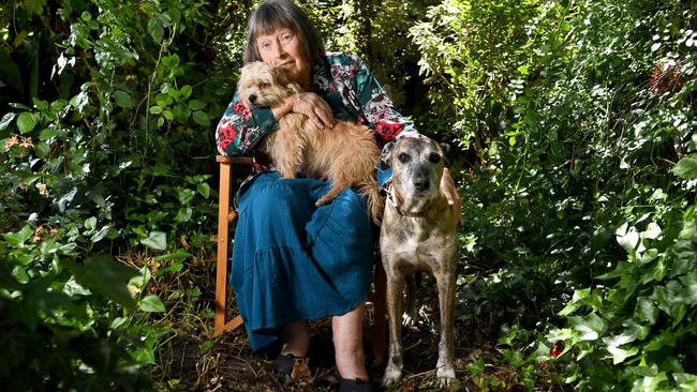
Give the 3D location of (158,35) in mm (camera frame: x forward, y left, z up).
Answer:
(3523, 881, 742)

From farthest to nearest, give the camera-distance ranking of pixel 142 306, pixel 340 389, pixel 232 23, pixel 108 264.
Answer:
1. pixel 232 23
2. pixel 340 389
3. pixel 142 306
4. pixel 108 264

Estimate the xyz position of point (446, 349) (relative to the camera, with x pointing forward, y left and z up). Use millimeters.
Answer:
(2998, -386, -606)

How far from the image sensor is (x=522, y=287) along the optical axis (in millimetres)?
3582

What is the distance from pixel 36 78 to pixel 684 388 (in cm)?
348

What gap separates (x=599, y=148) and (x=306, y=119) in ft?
4.45

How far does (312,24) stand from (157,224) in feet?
4.37

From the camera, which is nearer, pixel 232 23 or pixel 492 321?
pixel 492 321

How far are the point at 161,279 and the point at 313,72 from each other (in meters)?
1.29

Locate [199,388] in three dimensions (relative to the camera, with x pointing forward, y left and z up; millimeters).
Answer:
(2984, 582, -755)

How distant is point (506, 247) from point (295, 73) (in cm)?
145

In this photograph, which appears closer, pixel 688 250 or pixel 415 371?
pixel 688 250

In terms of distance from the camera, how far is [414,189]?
272cm

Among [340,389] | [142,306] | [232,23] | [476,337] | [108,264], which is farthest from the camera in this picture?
[232,23]

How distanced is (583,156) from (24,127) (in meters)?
2.67

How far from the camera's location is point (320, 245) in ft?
9.70

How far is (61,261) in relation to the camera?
1.25 meters

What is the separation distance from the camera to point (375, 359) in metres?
3.33

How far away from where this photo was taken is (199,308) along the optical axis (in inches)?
150

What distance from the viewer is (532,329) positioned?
3.52m

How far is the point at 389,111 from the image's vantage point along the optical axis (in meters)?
3.38

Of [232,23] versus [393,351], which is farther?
[232,23]

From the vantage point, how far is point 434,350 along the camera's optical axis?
3438mm
